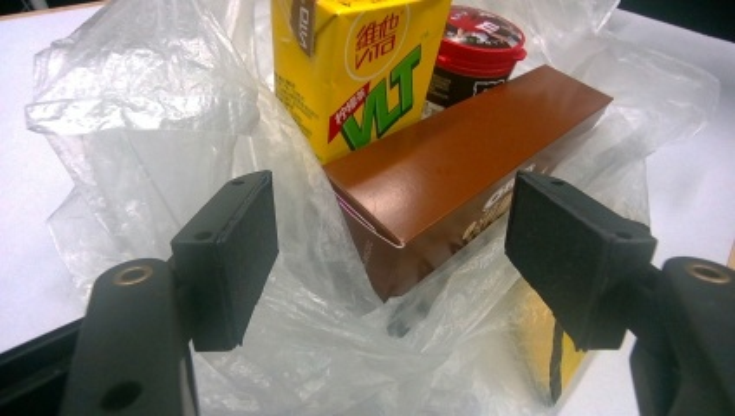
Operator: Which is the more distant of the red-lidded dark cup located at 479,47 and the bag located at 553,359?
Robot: the red-lidded dark cup
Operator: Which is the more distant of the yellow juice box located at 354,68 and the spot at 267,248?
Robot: the yellow juice box located at 354,68
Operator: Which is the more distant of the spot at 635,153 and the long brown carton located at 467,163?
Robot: the spot at 635,153
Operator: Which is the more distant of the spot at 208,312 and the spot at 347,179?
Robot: the spot at 347,179
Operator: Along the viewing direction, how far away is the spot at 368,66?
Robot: roughly 15.0 cm
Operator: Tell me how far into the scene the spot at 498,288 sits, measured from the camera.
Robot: roughly 14.3 cm
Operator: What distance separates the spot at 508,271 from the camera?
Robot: roughly 14.8 cm
